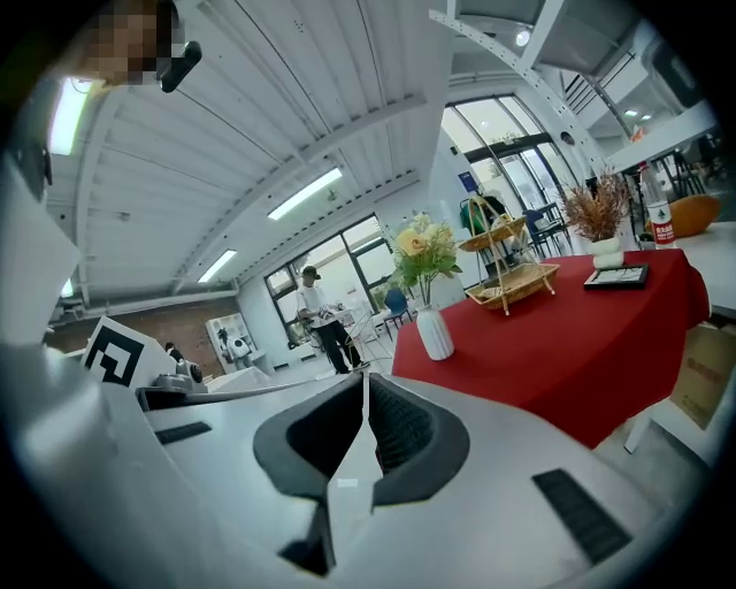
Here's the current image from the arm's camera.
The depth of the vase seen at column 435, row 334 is 0.4 m.
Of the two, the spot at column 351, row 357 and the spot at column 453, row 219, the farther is the spot at column 453, row 219.
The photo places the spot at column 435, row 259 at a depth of 0.3 m.
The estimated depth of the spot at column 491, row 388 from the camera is 0.2 m.
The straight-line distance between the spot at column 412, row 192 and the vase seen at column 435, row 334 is 3.8 m.
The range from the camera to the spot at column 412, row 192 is 3.4 m.
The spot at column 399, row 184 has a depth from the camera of 3.3 m.
